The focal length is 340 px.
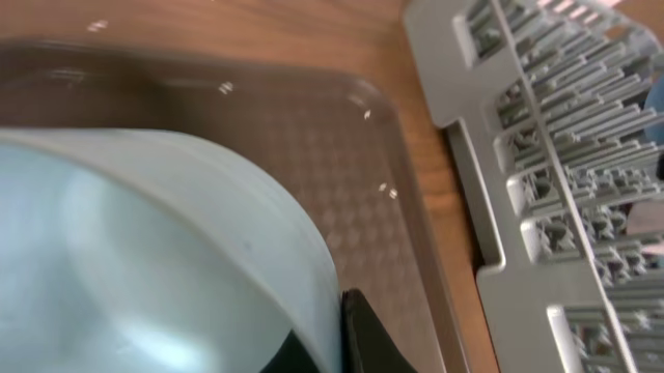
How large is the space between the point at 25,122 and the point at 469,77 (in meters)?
0.344

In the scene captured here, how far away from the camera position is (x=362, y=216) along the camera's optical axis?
11.01 inches

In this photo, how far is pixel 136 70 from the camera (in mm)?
226

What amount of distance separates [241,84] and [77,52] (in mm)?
104

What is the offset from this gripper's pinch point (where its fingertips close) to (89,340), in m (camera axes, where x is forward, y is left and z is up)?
(0.015, 0.080, -0.017)

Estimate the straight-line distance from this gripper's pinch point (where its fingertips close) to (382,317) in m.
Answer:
0.180

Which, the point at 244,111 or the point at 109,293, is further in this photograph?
the point at 244,111

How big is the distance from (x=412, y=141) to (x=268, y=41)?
165 mm

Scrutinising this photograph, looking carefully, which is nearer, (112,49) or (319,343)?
(319,343)

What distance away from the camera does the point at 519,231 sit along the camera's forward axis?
295 millimetres

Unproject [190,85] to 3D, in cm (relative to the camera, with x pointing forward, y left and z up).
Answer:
(24.2, 10.4, 7.4)

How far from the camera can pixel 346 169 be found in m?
0.286

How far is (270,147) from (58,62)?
0.139 metres

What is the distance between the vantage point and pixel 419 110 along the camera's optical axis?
36.0cm

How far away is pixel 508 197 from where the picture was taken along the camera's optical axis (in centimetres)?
30.2

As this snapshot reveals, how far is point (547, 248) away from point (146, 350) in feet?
0.961

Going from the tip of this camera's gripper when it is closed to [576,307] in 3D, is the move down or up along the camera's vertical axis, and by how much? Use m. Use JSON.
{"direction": "down", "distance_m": 0.060}

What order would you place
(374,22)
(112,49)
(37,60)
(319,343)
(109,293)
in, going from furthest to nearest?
1. (374,22)
2. (112,49)
3. (37,60)
4. (109,293)
5. (319,343)

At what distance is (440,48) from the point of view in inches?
14.00

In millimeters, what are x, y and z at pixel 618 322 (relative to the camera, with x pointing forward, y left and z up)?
(245, -209, -100)

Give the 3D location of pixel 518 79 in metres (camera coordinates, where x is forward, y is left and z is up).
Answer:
(0.289, -0.159, 0.093)

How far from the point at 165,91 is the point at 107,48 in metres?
0.044

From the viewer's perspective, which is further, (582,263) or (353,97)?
(353,97)

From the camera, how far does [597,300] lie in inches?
9.83

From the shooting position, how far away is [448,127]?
358 millimetres

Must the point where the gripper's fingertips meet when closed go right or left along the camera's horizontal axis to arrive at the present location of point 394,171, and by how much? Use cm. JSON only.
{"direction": "right", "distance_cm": 5.7}

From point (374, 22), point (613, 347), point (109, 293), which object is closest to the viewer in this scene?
point (109, 293)
